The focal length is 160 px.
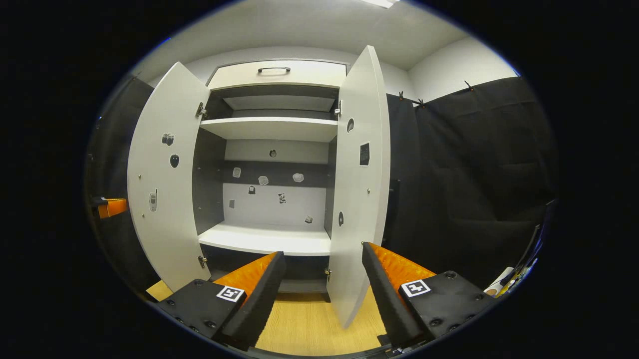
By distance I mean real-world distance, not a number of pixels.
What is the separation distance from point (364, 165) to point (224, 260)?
746mm

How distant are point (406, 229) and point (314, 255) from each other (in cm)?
92.2

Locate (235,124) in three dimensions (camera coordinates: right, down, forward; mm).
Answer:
(-296, -232, 468)

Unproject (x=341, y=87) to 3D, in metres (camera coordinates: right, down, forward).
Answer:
(0.073, -0.375, 0.455)

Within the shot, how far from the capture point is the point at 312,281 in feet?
1.83

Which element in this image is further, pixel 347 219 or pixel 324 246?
pixel 324 246

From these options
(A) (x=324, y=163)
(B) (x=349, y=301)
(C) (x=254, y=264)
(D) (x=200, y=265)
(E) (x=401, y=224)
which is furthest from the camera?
(E) (x=401, y=224)

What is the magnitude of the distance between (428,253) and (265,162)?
1348 mm

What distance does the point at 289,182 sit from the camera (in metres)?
0.78

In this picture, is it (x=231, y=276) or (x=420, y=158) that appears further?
(x=420, y=158)

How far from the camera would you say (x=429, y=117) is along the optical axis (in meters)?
1.03

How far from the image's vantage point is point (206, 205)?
1.781 feet

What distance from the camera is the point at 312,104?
0.66m

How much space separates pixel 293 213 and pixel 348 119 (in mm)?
586

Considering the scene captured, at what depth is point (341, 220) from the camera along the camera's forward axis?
1.330 feet

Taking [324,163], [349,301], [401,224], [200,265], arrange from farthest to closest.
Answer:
[401,224], [324,163], [200,265], [349,301]

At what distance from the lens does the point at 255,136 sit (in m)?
0.68

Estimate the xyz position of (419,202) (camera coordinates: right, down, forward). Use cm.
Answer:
(80.1, 17.7, 110.4)

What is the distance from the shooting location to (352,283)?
276 mm

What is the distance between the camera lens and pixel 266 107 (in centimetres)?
67.8

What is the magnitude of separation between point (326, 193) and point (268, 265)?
2.222ft

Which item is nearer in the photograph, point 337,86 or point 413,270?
point 413,270

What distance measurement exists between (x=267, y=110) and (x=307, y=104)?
223mm
